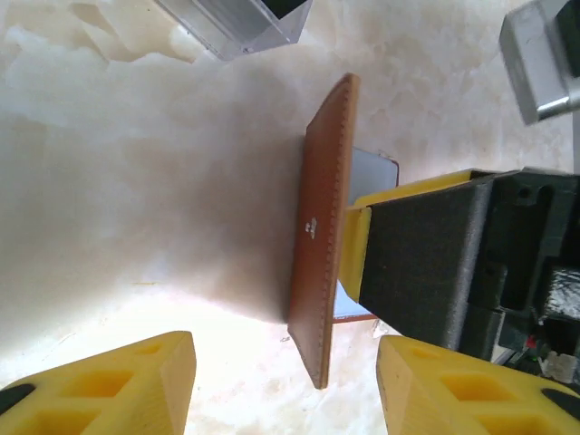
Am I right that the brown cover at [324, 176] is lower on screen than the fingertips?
No.
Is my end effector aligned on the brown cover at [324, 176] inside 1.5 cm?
no
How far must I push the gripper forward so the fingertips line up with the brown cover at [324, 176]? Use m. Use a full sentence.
The forward distance from the fingertips along the gripper's axis to the brown cover at [324, 176] is 0.07 m.
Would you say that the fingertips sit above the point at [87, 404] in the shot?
Yes.
